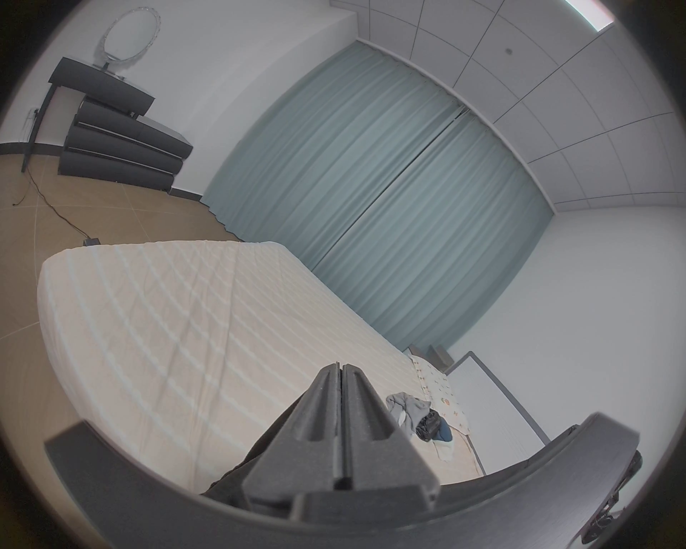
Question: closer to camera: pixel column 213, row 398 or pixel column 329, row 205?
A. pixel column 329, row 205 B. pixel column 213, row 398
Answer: B.

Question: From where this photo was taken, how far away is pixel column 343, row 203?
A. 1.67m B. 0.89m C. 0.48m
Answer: A.

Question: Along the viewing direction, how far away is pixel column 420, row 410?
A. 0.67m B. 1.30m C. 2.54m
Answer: A.

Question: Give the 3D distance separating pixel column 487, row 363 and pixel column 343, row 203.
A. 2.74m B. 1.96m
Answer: B.

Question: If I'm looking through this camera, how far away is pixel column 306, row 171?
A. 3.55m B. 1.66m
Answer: B.

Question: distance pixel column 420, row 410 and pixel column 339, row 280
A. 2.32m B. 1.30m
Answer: B.

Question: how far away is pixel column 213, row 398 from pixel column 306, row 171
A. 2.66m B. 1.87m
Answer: B.

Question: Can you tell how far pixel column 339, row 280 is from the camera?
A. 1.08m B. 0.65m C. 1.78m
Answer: C.

